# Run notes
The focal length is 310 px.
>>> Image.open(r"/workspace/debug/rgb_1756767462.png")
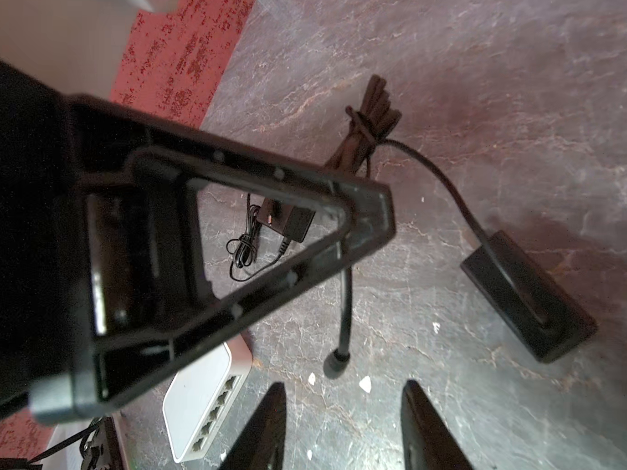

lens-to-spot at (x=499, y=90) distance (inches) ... 7.5
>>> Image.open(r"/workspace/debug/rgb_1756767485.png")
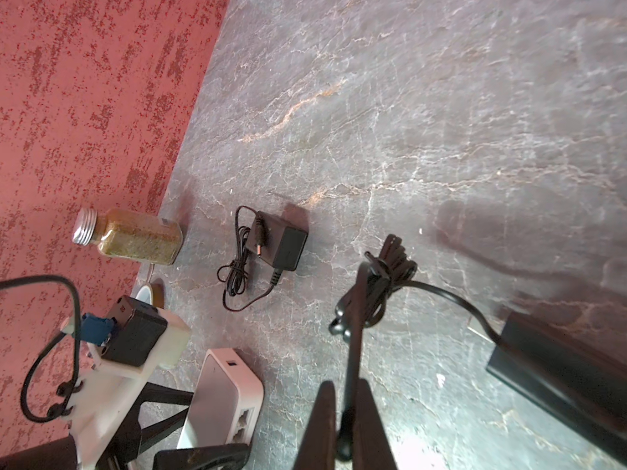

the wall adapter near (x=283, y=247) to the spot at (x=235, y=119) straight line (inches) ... 9.6
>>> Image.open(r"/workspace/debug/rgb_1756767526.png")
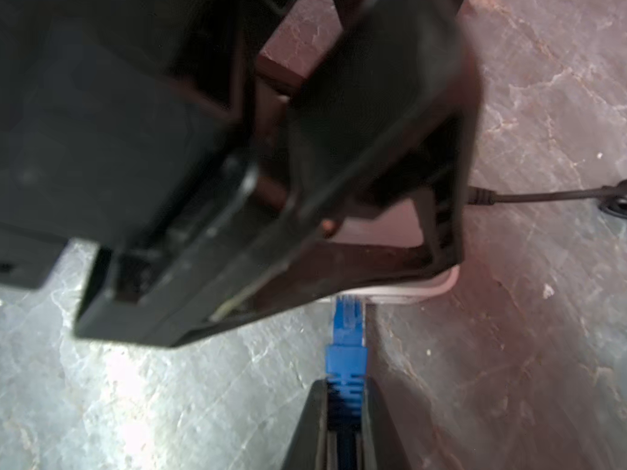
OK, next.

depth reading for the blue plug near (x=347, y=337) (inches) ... 3.8
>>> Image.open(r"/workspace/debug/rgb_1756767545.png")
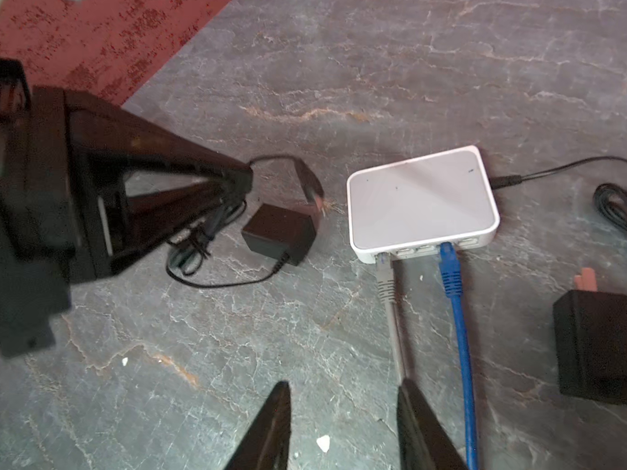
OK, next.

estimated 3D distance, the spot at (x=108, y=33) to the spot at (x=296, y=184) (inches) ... 16.6
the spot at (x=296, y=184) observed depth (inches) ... 11.8
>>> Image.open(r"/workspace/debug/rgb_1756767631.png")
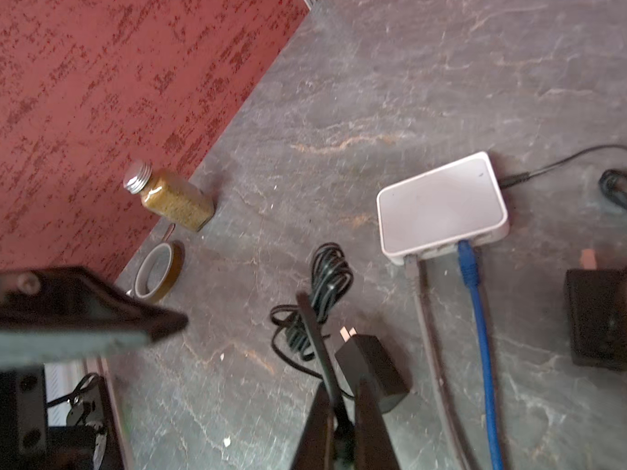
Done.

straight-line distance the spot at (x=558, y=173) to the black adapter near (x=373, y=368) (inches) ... 8.1
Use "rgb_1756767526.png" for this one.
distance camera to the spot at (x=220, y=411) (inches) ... 4.2
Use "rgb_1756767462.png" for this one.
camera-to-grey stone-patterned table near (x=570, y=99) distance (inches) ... 6.2
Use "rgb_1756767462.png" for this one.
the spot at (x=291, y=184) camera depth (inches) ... 3.3
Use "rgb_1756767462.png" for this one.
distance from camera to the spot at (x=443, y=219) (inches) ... 7.6
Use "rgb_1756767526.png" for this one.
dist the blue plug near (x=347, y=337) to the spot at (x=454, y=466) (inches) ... 2.3
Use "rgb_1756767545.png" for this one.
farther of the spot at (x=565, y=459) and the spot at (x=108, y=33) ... spot at (x=108, y=33)
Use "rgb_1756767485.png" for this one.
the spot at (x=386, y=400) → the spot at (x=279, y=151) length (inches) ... 9.5
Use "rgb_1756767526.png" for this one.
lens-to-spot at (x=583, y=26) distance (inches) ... 6.7
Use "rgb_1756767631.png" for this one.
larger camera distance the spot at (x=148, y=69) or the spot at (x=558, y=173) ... spot at (x=148, y=69)
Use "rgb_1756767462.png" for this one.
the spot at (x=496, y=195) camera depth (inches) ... 6.8
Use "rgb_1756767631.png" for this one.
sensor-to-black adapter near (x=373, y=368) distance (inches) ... 9.0
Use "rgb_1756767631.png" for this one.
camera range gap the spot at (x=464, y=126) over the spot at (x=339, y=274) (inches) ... 6.9
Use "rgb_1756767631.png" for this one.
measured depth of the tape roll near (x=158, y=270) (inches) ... 19.9
